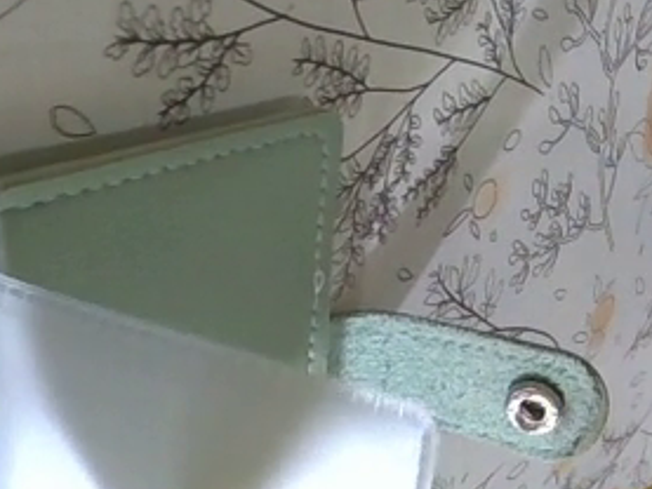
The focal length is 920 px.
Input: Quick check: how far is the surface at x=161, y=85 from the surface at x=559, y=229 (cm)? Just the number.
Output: 13.7
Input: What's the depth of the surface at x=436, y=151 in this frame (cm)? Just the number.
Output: 17.6
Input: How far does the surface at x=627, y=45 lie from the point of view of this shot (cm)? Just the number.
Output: 22.6
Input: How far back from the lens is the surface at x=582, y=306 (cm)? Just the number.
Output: 26.0
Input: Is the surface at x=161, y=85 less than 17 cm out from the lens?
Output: yes
